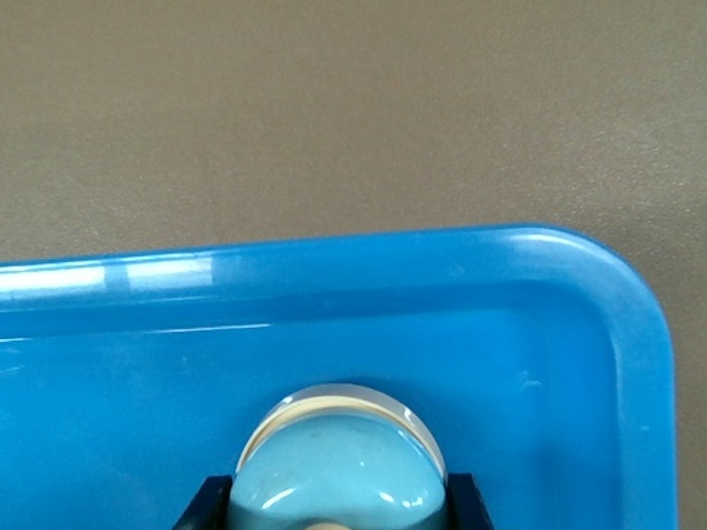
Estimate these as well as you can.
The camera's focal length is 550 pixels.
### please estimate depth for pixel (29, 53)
approximately 18.2 cm

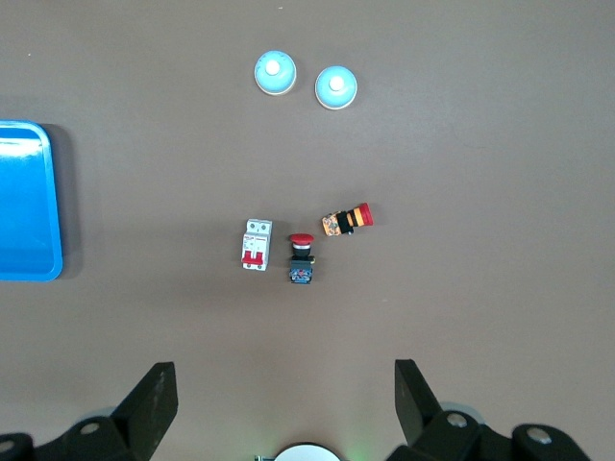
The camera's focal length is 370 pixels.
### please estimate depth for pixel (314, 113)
approximately 58.5 cm

